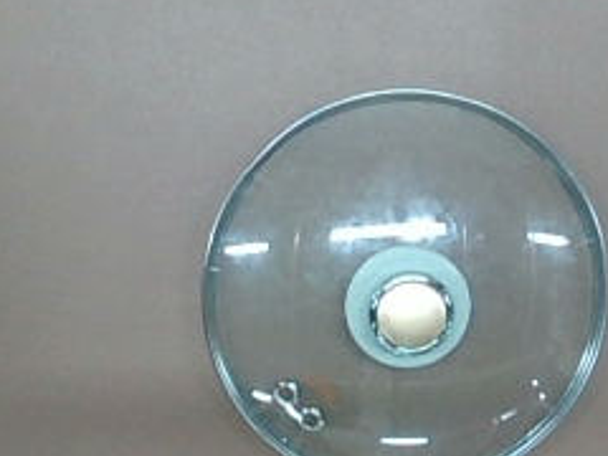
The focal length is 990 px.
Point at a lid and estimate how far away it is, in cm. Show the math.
Pixel: (406, 277)
Edges: (263, 435), (548, 150)
Size in pixels = sqrt((548 - 263)^2 + (435 - 150)^2) = 403 px
Physical size ≈ 23.9 cm
Depth = focal length * physical size / size in pixels = 990 * 23.9 / 403 = 58.7 cm
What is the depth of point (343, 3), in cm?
56.1
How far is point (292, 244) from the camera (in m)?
0.58
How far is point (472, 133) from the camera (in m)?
0.57
